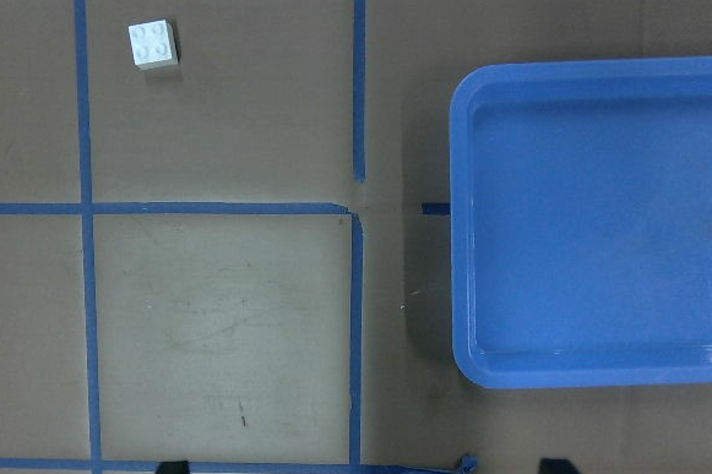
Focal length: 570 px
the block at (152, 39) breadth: 4 centimetres
